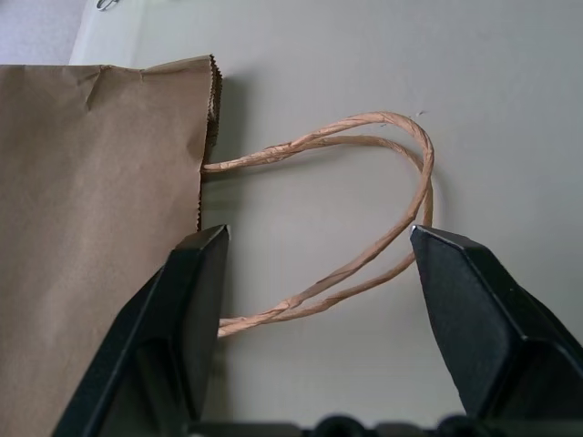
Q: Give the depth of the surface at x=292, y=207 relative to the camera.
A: 12.8 centimetres
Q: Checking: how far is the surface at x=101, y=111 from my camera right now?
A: 15.5 centimetres
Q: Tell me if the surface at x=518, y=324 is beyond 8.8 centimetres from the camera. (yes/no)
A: No
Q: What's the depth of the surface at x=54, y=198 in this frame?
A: 14.3 centimetres
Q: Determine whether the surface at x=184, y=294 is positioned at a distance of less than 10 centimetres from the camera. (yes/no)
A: Yes
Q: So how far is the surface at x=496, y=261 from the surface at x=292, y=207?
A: 7.0 centimetres
